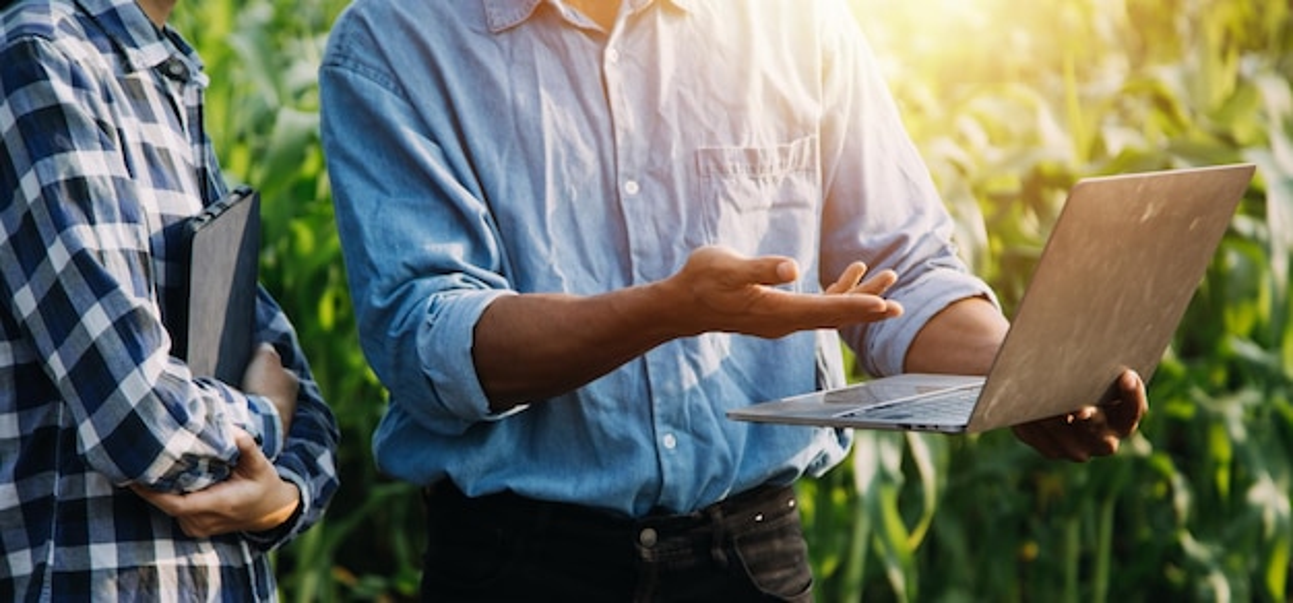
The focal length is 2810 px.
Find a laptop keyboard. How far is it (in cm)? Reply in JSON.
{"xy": [926, 407], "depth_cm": 233.9}
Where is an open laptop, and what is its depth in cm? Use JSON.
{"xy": [1062, 312], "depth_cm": 229.2}
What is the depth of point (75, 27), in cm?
241.5
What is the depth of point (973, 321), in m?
2.596
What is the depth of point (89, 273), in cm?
232.4
